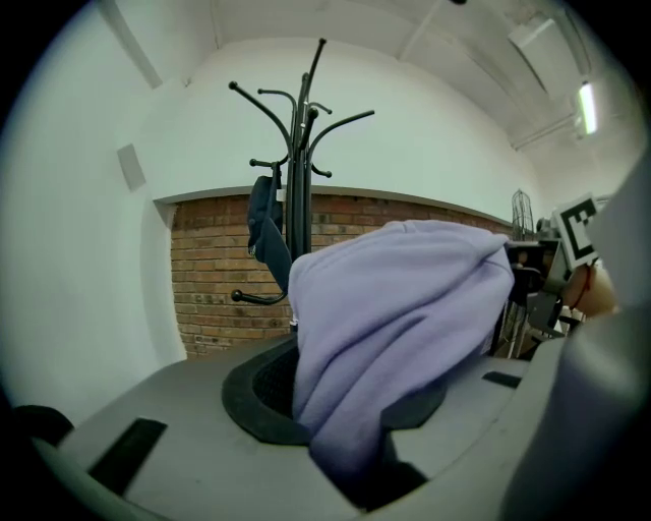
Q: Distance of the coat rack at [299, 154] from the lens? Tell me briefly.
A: I'd say 312 millimeters.
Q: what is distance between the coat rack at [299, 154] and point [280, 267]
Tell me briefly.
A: It comes to 261 millimeters.
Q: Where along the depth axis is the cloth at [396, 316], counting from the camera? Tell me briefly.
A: Around 72 millimeters.
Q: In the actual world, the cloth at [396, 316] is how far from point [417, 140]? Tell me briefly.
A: I get 1084 millimeters.
